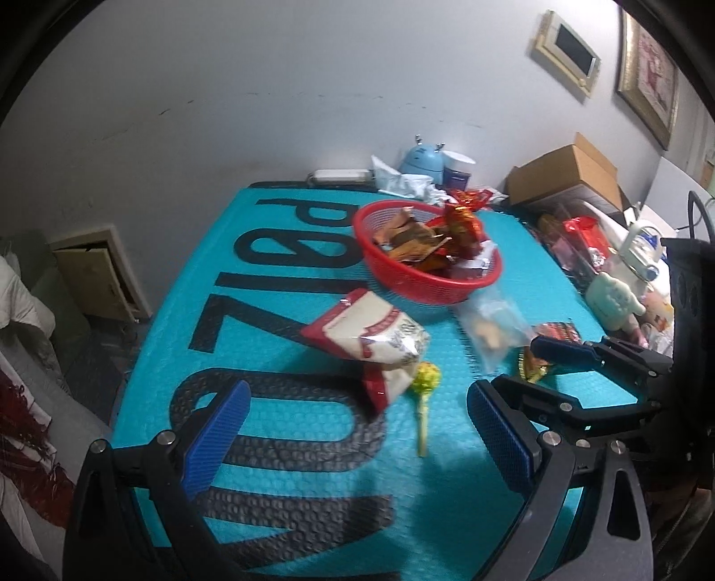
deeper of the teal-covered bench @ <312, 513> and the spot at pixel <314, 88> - the spot at pixel <314, 88>
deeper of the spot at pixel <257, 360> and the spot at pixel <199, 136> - the spot at pixel <199, 136>
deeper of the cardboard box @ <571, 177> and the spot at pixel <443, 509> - the cardboard box @ <571, 177>
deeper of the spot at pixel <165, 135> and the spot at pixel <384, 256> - the spot at pixel <165, 135>
